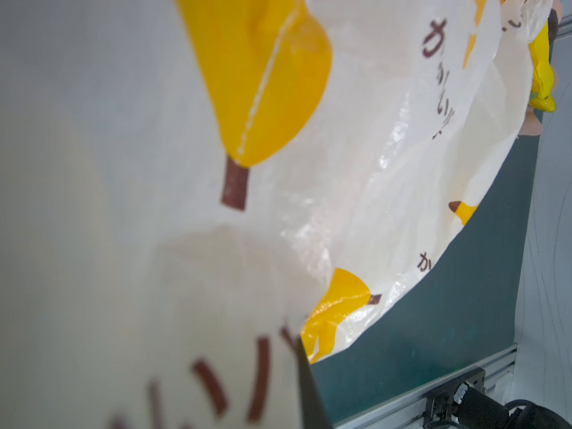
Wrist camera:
How far apart, point to point, are the surface at [519, 237] and the surface at [317, 408], in centimetres?
approx. 71.8 centimetres
Figure out whether the surface at [317, 408] or the surface at [405, 243] is nearer the camera.
the surface at [317, 408]
Given the surface at [394, 239] and the surface at [519, 237], return the one closer to the camera.
the surface at [394, 239]
At what distance from the camera does the surface at [522, 393] appear, in centimetres?
approx. 60.4 centimetres
